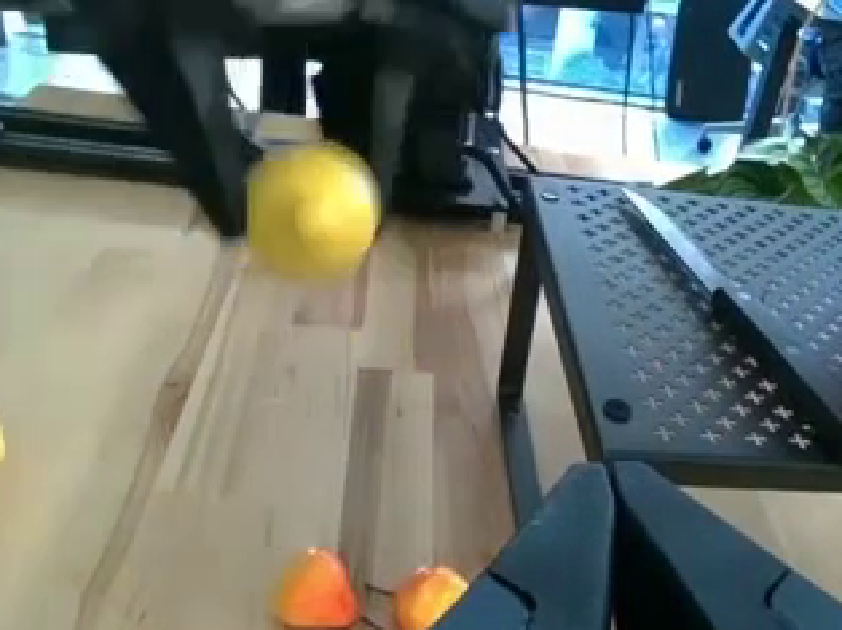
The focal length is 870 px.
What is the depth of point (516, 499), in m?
0.44
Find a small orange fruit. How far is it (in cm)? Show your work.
Position in the image: (315, 596)
Edge pixels: (315, 624), (320, 550)
Apparent span = sqrt((320 - 315)^2 + (624 - 550)^2) = 74 px
Actual span: about 2.9 cm
Depth = focal length * actual span / apparent span = 870 * 2.9 / 74 = 34.1 cm
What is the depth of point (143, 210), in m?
0.63
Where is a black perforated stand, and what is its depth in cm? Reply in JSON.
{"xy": [685, 408], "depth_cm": 29.7}
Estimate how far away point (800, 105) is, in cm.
275.1
